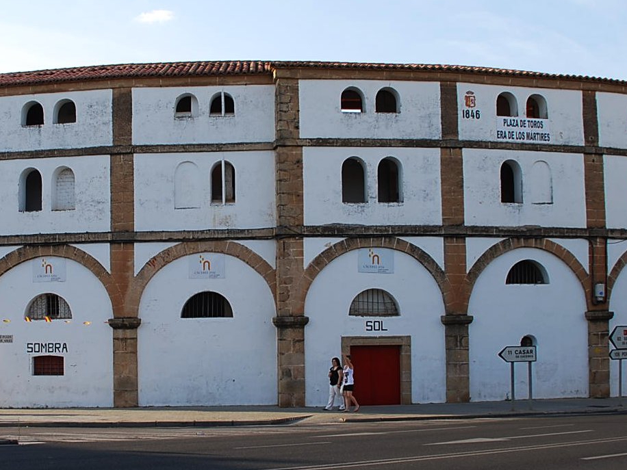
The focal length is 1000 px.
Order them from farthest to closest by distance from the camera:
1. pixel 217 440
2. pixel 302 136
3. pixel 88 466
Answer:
pixel 302 136 > pixel 217 440 > pixel 88 466

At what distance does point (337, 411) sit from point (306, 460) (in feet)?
42.0

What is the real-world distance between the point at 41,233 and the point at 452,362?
13562 millimetres

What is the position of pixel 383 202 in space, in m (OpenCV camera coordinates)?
(2.22, -1.05, 31.92)

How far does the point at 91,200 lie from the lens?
31155 millimetres

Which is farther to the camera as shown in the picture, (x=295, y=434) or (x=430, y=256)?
(x=430, y=256)

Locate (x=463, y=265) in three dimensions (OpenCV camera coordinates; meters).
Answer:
(4.70, 0.94, 31.80)

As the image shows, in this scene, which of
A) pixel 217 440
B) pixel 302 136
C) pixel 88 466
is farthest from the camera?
pixel 302 136

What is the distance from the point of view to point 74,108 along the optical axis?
104ft

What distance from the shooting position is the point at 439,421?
88.9 ft

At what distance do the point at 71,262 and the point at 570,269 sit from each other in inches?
634

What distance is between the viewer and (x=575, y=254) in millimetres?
33124

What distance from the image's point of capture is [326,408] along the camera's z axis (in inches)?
1179

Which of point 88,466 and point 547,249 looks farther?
point 547,249

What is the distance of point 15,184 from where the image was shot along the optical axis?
31.4m

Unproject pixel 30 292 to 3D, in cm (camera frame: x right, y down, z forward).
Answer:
(-903, 184, 3130)

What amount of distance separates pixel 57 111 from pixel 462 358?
15101 millimetres

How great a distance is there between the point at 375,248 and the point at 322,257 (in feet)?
5.81

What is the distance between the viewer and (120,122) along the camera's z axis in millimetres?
31143

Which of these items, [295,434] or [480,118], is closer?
[295,434]

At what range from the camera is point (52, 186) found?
3139cm

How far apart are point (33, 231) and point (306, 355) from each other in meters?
9.56

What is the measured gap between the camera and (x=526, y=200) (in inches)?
1288
